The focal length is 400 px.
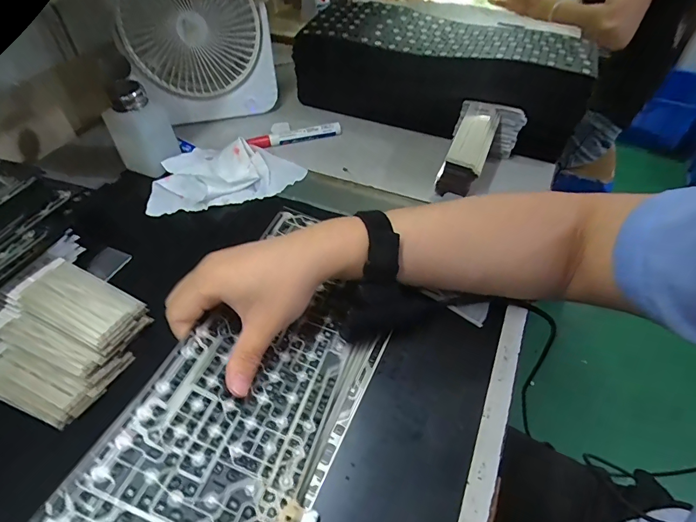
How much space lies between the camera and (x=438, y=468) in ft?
0.898

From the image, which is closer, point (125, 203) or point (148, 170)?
point (125, 203)

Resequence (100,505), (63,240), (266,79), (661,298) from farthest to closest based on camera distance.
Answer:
(266,79) > (63,240) > (661,298) > (100,505)

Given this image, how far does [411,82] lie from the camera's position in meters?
0.496

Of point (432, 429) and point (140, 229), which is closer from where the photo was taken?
point (432, 429)

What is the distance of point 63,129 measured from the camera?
58.8cm

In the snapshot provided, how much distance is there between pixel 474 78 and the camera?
0.487m

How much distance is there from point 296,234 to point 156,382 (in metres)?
0.144

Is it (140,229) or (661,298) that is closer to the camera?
(661,298)

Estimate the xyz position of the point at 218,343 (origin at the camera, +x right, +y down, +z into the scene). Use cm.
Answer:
(-9.8, 6.2, 30.1)

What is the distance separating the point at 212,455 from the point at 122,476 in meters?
0.050

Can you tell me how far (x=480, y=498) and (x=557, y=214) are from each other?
0.218 m

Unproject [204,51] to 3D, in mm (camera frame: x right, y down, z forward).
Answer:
(-191, -278, 526)

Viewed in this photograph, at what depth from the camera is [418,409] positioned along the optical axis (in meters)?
0.300

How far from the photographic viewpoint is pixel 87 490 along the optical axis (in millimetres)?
221

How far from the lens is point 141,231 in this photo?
44.7 centimetres

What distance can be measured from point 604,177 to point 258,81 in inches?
42.95

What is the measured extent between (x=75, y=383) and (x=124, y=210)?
0.207 meters

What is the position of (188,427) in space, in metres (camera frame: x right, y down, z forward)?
(-0.104, 0.109, 0.259)

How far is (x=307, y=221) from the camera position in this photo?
0.419m

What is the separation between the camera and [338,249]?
0.295 m

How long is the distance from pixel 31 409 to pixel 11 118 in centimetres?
43.0

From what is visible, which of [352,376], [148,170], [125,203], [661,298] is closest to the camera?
[661,298]
